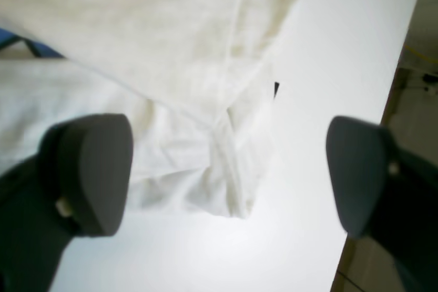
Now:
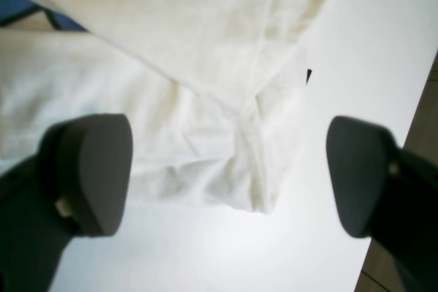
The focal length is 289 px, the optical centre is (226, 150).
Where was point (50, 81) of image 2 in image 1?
[33, 104]
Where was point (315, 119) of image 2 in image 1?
[287, 128]
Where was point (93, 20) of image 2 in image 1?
[69, 47]
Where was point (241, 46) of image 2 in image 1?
[210, 64]
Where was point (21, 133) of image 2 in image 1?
[8, 153]
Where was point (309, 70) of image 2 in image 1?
[276, 83]
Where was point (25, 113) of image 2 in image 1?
[11, 134]
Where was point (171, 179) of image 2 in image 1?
[151, 189]
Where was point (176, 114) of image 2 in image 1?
[153, 129]
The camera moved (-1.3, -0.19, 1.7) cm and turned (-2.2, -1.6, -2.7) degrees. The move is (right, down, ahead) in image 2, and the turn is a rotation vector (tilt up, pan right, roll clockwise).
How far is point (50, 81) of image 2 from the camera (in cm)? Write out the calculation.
In image 1: (33, 104)
Lens distortion: small
With the camera's turn undone = (33, 104) rotated by (2.2, 1.6, 2.7) degrees = (46, 85)
Disparity in x = 46 − 50 = -4 px, too small to triangulate
Depth ≈ 15.2 cm
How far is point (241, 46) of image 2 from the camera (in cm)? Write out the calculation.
In image 1: (210, 64)
Lens distortion: small
With the camera's turn undone = (210, 64) rotated by (2.2, 1.6, 2.7) degrees = (222, 51)
Disparity in x = 222 − 241 = -19 px
Pixels from centre = 222 − 226 = -4 px
Depth = (focal length × move right − pixels from centre × move ahead) / disparity = (289 × (-1.3) − (-4) × 1.7) / (-19) = (-375.7 − (-6.8)) / (-19) = -368.9 / (-19) = 19.4 cm
